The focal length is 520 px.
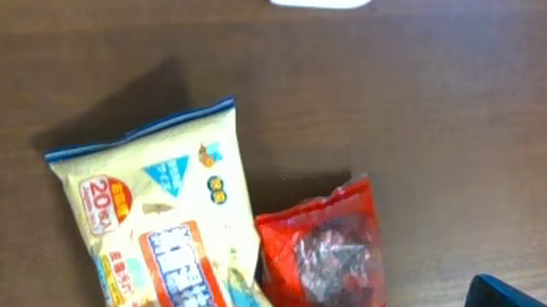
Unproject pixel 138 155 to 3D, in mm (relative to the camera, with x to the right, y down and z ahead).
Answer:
(-95, 2, 351)

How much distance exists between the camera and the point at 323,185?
0.435 metres

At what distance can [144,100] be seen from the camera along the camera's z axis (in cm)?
38.6

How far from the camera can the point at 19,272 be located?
0.351 m

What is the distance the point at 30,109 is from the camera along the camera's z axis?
35.6cm

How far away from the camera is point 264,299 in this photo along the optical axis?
373 millimetres

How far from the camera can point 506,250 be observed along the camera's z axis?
0.497m

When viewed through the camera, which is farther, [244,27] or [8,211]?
[244,27]

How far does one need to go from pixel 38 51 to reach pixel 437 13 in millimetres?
348

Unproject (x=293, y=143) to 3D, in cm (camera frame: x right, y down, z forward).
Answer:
(1.5, -0.9, 42.7)

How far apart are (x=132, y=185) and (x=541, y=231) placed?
386mm

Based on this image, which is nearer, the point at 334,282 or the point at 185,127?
the point at 185,127

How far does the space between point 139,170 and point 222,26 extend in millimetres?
139

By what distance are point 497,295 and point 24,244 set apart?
34.0 centimetres

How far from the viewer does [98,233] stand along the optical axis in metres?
0.341

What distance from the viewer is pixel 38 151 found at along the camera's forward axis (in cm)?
35.7

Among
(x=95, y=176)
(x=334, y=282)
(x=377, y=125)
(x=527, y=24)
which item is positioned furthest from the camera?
(x=527, y=24)

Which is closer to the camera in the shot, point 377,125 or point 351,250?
point 351,250

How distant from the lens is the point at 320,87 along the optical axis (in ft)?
1.435

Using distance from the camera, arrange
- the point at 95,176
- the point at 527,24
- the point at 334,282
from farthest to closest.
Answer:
the point at 527,24 → the point at 334,282 → the point at 95,176

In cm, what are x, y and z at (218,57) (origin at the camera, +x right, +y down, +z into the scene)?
(-4.5, -7.7, 40.7)

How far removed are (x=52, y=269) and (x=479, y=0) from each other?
0.442 m

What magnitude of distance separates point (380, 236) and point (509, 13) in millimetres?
261
